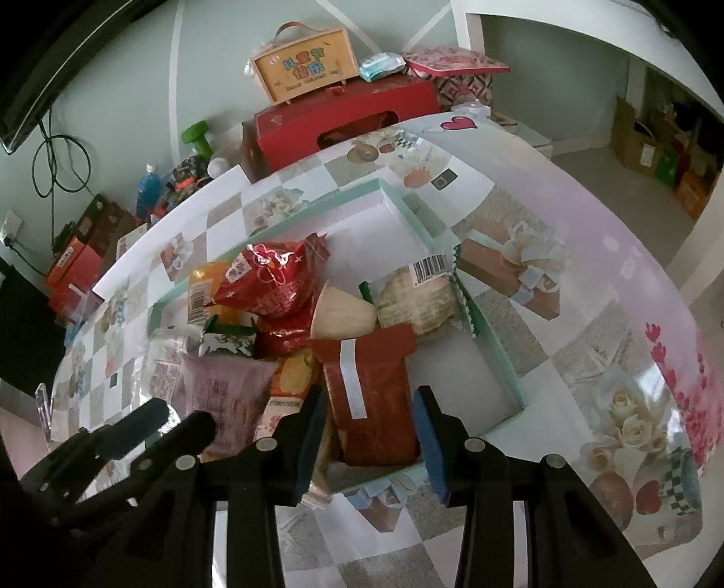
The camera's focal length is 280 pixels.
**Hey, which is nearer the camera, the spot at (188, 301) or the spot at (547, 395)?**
the spot at (547, 395)

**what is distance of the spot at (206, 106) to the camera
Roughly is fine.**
roughly 43 centimetres

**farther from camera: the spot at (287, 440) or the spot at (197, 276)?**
the spot at (197, 276)

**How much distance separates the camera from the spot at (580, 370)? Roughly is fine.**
roughly 14 centimetres

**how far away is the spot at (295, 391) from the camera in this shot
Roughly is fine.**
roughly 15 centimetres

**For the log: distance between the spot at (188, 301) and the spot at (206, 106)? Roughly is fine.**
roughly 58 centimetres

